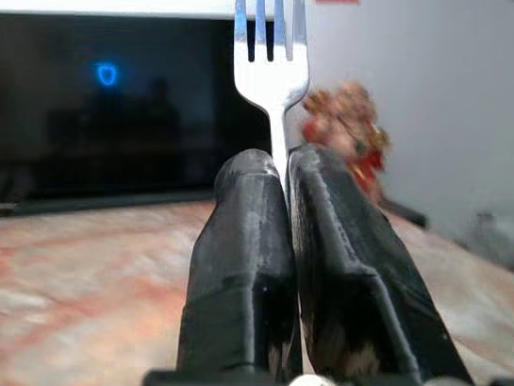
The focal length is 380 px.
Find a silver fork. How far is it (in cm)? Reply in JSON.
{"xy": [274, 85], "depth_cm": 11.5}
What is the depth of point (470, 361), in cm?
34.8
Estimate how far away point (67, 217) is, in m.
0.847
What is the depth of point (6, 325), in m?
0.424
